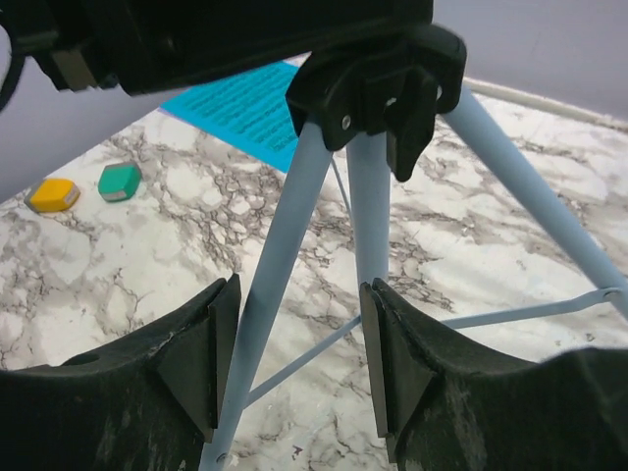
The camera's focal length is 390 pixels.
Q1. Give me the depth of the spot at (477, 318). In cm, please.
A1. Approximately 32.4 centimetres.

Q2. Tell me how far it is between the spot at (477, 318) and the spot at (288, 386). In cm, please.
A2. Approximately 16.7 centimetres.

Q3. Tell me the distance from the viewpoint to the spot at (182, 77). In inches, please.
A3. Approximately 3.9 inches.

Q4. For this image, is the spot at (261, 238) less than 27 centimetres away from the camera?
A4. No.

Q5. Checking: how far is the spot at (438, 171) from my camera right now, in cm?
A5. Approximately 44.5 centimetres.

